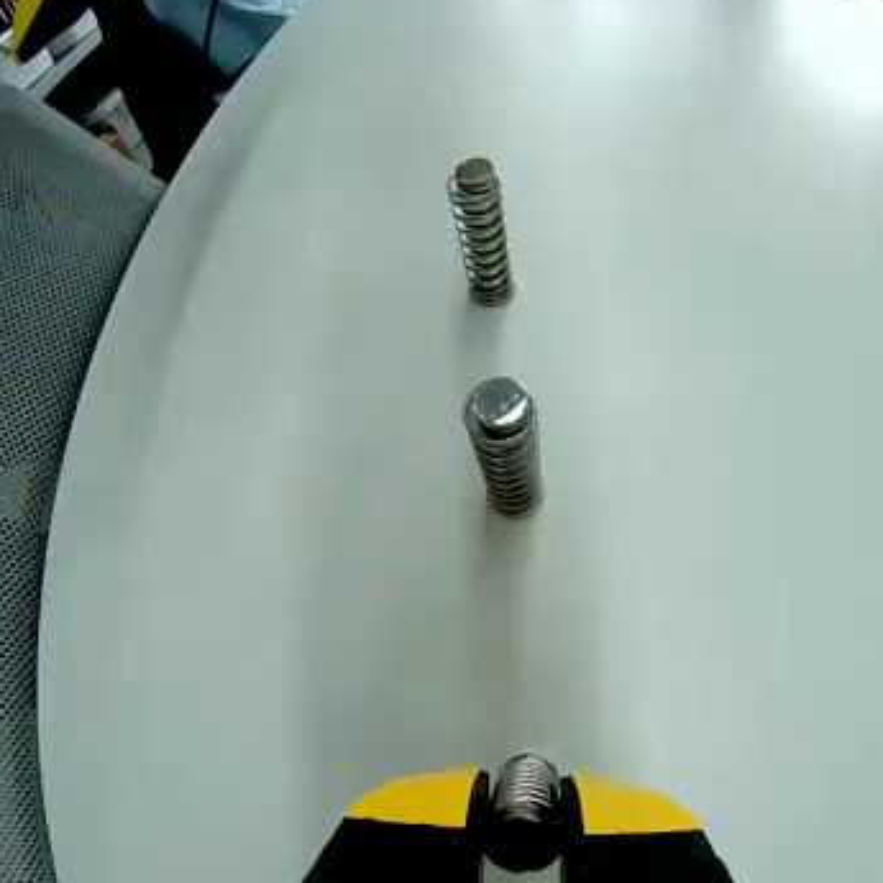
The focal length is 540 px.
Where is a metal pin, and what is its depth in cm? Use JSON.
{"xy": [500, 413], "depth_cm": 10.8}
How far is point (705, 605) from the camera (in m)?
0.151
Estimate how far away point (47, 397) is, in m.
0.197
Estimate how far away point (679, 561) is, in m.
0.155
